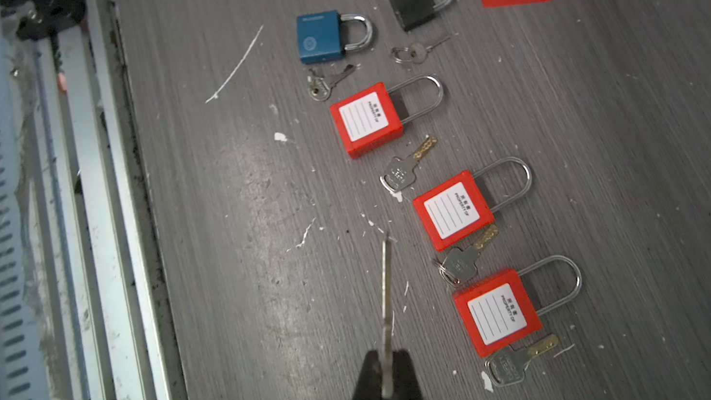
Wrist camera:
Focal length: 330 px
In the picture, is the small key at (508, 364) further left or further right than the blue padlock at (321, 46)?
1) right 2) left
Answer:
1
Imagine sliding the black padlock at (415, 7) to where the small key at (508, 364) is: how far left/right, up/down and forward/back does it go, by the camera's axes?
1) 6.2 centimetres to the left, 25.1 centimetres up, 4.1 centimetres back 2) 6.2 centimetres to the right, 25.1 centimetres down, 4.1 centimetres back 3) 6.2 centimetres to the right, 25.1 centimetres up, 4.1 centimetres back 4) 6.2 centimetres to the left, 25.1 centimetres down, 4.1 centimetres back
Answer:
2
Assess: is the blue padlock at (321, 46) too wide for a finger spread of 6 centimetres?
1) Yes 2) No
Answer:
2
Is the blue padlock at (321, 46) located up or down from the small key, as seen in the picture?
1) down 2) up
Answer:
2
